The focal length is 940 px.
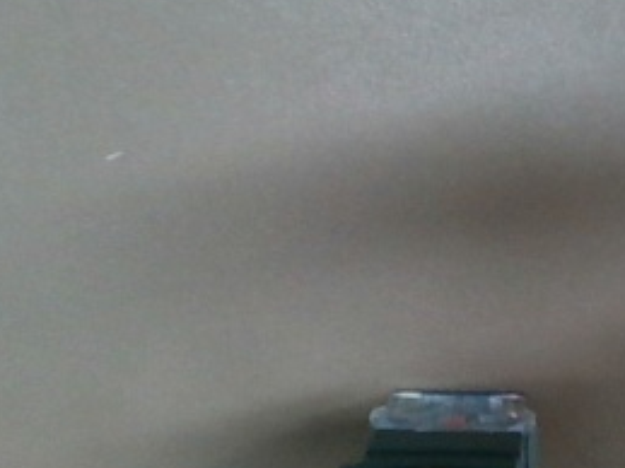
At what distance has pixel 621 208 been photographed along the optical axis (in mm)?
206

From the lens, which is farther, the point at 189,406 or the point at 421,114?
the point at 189,406

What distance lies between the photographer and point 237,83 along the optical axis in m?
0.222

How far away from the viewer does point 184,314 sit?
0.235 meters

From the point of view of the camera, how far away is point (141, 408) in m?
0.241

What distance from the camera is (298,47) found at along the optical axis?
0.217 m

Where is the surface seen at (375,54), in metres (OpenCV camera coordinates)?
(0.015, -0.041, 0.214)

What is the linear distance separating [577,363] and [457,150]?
0.189 feet

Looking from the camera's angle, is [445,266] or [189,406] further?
[189,406]

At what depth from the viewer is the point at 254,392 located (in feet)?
0.767

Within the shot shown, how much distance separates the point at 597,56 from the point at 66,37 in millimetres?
123

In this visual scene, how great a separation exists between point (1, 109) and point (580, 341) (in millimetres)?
147

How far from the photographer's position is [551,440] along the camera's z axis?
0.219 meters

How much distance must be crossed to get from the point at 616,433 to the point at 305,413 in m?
0.075

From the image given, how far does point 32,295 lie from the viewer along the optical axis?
24.2 centimetres

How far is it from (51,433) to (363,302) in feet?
0.280

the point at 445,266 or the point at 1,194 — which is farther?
the point at 1,194

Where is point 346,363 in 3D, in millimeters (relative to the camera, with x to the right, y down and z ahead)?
(9, 31, 227)

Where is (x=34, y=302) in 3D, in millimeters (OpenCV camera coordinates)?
(-66, 16, 243)

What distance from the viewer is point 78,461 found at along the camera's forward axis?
24.7cm
